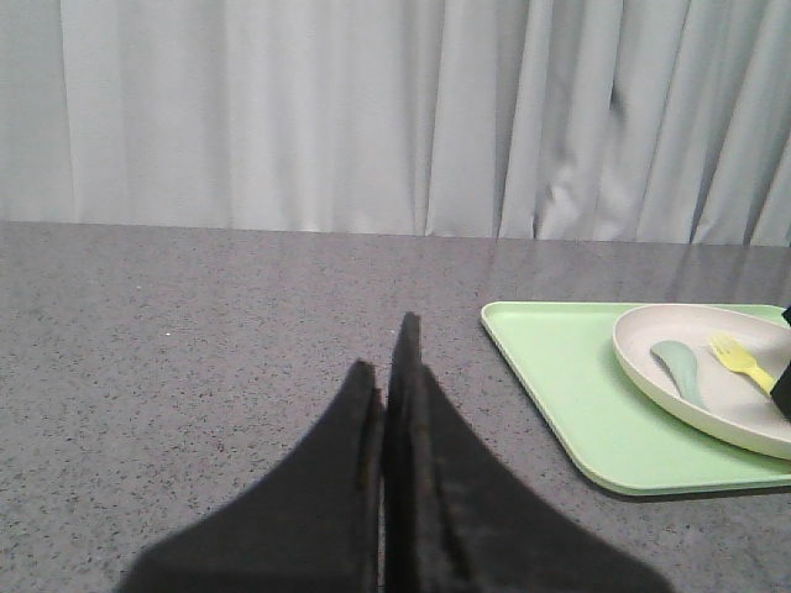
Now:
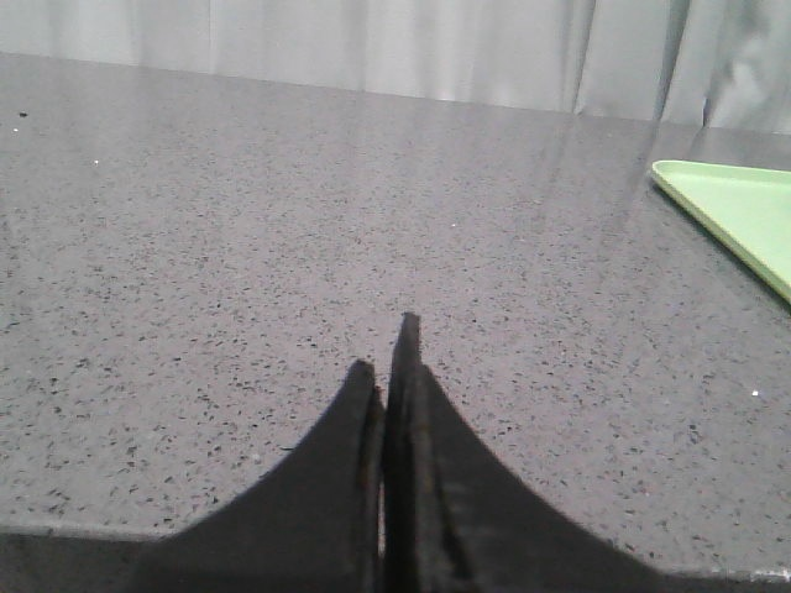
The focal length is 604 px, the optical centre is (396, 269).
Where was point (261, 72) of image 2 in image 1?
[128, 215]
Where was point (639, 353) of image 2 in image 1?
hidden
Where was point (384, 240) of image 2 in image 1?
[245, 438]
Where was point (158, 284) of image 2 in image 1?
[30, 537]
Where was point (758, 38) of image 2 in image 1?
[569, 166]
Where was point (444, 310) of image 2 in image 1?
hidden
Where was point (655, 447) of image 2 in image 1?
out of view
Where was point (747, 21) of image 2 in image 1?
[559, 152]
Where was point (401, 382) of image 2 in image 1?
on the gripper
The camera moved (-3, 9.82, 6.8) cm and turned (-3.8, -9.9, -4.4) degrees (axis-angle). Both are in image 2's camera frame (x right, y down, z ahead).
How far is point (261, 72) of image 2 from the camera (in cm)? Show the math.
Same point in image 1: (128, 215)
Lens distortion: small
Without the rotation = (128, 215) rotated by (3.8, 9.9, 4.4) degrees = (249, 163)
Parallax in y = 163 - 72 = 91 px
Pixels from centre = 163 - 269 = -106 px
Depth = (focal length * move down - pixels from centre * move ahead) / parallax = (604 * 9.82 - (-106) * 6.8) / 91 = (5931.28 - (-720.8)) / 91 = 6652.08 / 91 = 73.1 cm
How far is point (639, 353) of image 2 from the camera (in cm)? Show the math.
Same point in image 1: hidden, so can't triangulate
Depth by eye ~ 27.8 cm
